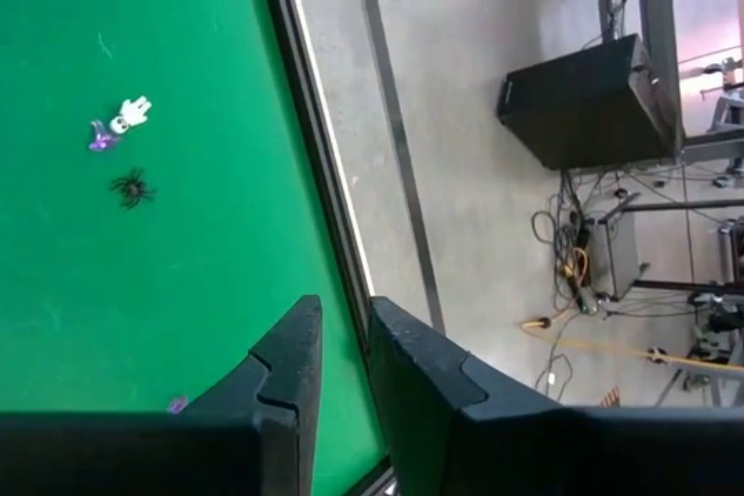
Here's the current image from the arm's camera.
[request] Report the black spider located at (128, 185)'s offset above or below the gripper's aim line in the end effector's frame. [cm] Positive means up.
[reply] -2.3
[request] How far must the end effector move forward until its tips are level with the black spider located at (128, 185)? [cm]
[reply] 24.6
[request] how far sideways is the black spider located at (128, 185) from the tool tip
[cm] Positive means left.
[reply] +15.4
